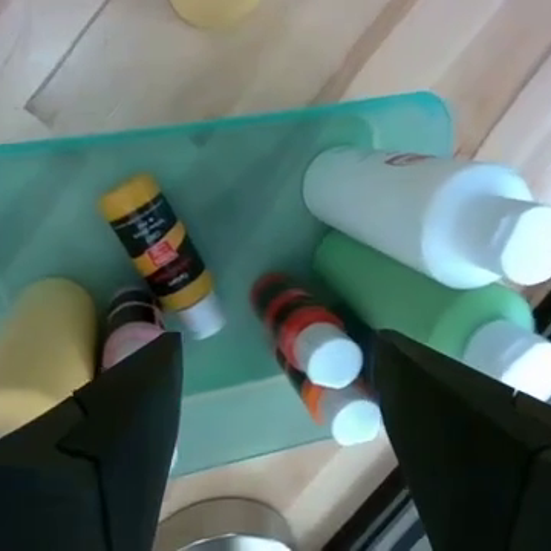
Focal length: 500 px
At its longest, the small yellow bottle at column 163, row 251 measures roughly ten centimetres.
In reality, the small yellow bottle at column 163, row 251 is three centimetres wide.
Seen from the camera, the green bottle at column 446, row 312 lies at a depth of twenty centimetres.
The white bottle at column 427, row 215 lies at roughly eighteen centimetres from the camera.
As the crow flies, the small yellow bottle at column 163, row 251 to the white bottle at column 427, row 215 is fourteen centimetres.
